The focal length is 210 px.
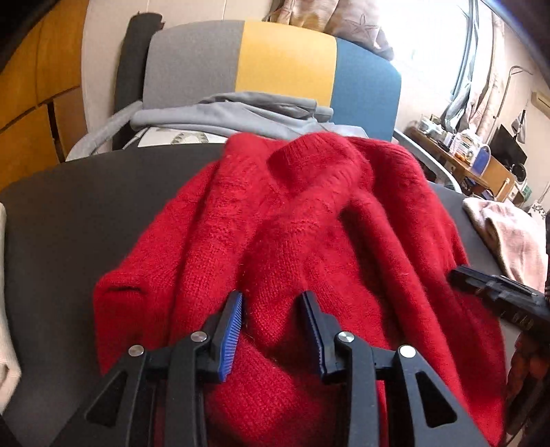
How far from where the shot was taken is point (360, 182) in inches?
8.13

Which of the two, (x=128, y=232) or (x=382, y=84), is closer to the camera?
(x=128, y=232)

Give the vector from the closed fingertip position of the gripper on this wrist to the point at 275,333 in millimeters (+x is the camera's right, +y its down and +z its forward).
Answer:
(3, 12, -33)

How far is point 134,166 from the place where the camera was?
245 mm

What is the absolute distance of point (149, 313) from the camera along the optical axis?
0.102 meters

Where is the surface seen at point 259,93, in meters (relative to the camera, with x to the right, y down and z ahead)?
(-0.041, -0.504, 0.604)

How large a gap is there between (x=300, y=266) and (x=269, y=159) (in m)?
0.130

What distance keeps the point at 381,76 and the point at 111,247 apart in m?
1.122

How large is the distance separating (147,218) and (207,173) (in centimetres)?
7.7

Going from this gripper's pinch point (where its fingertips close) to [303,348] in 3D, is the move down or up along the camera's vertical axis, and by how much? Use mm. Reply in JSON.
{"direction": "down", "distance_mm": 20}

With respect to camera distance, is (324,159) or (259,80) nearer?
(324,159)

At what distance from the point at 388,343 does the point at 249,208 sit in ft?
0.445

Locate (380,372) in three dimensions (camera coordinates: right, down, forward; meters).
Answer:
(0.041, 0.051, 0.061)

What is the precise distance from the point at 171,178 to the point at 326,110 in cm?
70.3

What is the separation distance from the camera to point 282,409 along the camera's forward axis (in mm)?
71

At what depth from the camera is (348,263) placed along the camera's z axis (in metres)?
0.158

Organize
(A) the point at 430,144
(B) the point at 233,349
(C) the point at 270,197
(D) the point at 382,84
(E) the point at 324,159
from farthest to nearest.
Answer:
1. (A) the point at 430,144
2. (D) the point at 382,84
3. (E) the point at 324,159
4. (C) the point at 270,197
5. (B) the point at 233,349

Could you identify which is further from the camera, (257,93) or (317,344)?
(257,93)

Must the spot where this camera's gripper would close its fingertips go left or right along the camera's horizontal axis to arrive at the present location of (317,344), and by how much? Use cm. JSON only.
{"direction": "right", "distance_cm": 1.9}

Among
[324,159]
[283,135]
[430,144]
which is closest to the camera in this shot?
[324,159]

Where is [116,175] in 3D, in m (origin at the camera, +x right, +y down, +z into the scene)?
(-0.216, -0.089, 0.228)

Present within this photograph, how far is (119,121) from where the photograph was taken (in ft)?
1.532

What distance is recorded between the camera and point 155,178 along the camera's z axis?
0.232 meters

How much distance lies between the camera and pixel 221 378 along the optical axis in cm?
6.2

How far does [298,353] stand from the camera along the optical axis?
9.4 cm

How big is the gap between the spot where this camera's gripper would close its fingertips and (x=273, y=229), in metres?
0.041

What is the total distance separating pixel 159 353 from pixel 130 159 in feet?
1.022
